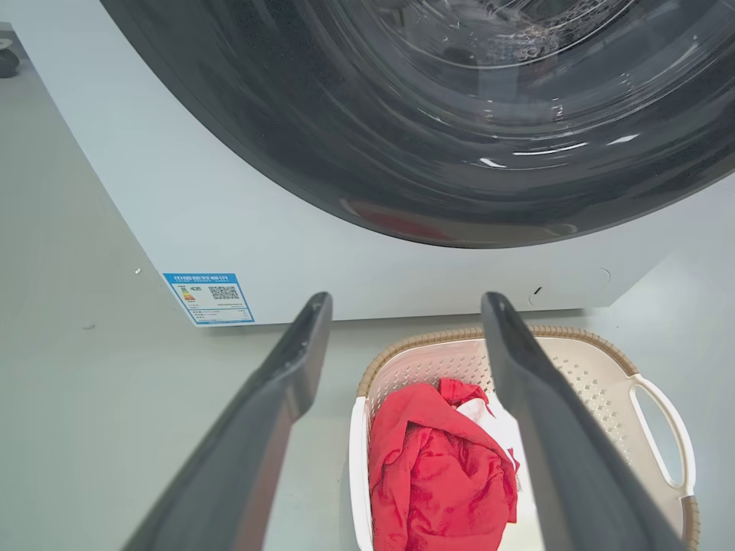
The distance from the camera to the surface at (5, 471) comes out to 15.7 in.
The Euclidean distance from the surface at (497, 454) to the surface at (528, 136) measures 11.5 in.
Measured point to point, the surface at (5, 471) and the surface at (124, 316) are 8.1 in apart.
The surface at (528, 136) lies at roughly 11.4 in from the camera.
Measured from the camera, the surface at (124, 316) is 20.6 in away.
From where the picture was taken, the surface at (361, 21) is about 9.6 in away.
